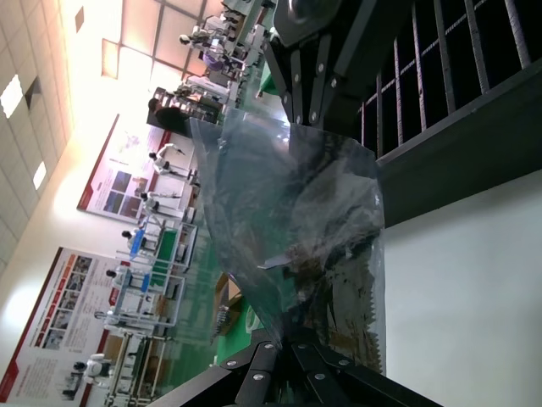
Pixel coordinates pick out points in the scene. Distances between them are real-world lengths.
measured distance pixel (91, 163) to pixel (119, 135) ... 1.02 m
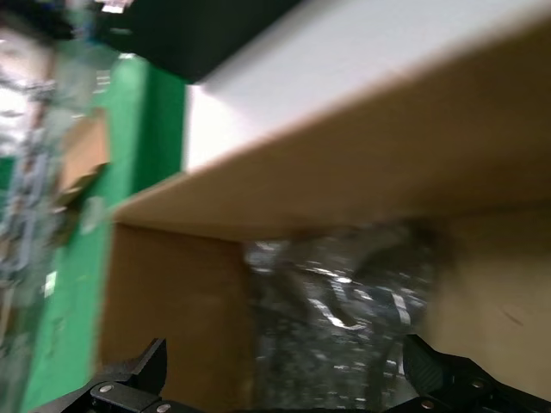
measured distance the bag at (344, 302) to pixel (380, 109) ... 0.18 m
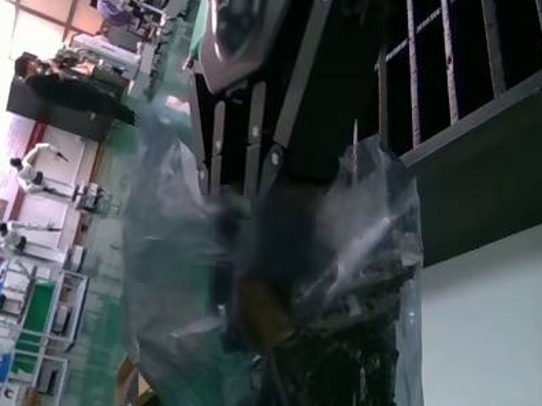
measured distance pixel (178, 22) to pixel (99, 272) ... 3.18 m
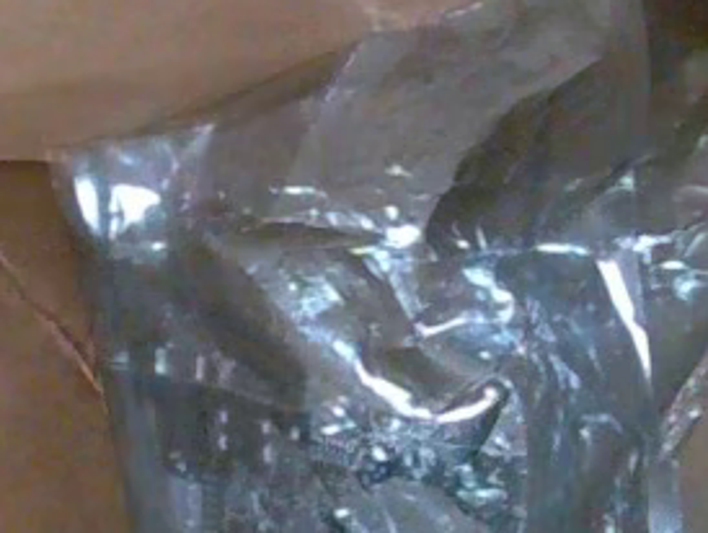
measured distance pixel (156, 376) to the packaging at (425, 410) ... 0.08 m
